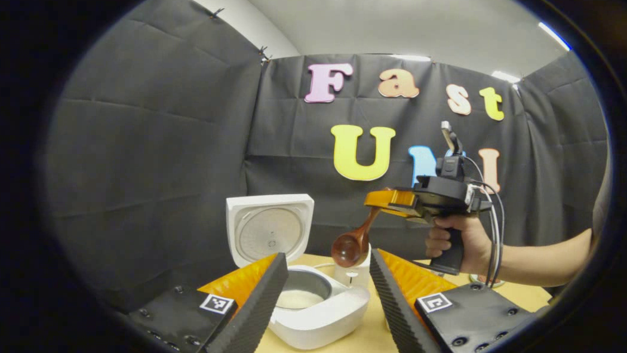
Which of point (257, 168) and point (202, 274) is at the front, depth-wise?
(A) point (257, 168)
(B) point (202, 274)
B
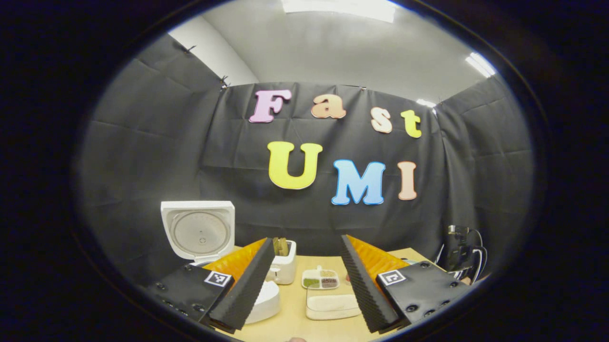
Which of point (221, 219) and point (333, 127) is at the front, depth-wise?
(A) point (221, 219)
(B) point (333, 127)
A
